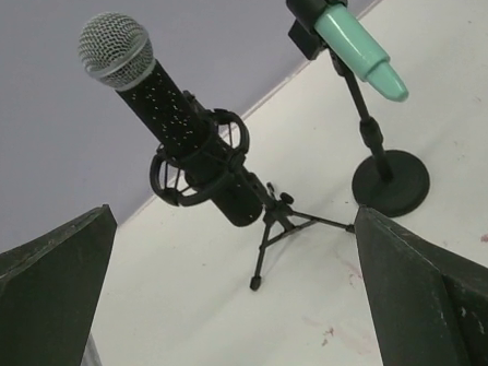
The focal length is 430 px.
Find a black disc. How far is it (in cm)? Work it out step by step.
Position in the image: (395, 198)
Endpoints: (358, 167), (425, 196)
Size in pixels = sqrt((425 - 358)**2 + (196 - 167)**2) = 73 px
Actual size ~ 10.7 cm
Distance = focal length * actual size / size in pixels = 430 * 10.7 / 73 = 63.0 cm
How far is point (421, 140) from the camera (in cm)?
64.8
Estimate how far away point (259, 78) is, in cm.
83.9
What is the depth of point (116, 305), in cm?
72.6
